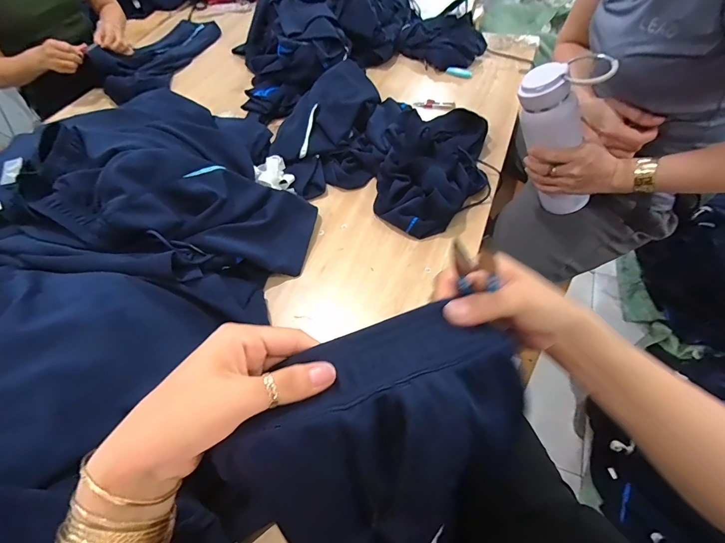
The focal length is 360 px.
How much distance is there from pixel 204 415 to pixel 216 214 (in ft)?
1.486

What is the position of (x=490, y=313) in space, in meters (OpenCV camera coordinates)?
(0.088, 0.029, 0.244)

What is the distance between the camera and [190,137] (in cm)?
60.6

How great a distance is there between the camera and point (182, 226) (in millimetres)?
539

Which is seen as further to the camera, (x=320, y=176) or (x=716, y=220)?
(x=716, y=220)

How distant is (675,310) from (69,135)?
176.8cm

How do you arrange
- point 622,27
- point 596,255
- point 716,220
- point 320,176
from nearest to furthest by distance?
1. point 622,27
2. point 596,255
3. point 320,176
4. point 716,220

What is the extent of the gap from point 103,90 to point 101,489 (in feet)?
3.961

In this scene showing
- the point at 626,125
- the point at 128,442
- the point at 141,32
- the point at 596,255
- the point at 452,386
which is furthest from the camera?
the point at 141,32

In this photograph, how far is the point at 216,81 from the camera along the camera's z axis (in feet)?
3.571

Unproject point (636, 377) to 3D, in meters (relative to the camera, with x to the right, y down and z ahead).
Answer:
(0.212, 0.082, 0.276)

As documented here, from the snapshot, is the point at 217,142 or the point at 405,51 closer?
the point at 217,142

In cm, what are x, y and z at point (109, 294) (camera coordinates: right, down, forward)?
(-28.9, 2.6, 40.7)

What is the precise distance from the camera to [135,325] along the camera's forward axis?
0.392 meters

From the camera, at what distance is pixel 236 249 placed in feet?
1.867

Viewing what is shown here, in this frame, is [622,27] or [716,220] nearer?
[622,27]

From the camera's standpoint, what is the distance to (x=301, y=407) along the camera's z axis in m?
0.200

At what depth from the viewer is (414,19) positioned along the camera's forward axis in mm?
1098

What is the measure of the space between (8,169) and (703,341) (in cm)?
190.9

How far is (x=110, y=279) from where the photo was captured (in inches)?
16.75

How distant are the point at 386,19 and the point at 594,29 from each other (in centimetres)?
61.2

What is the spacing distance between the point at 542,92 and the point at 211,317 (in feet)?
1.789

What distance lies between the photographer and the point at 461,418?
8.99 inches
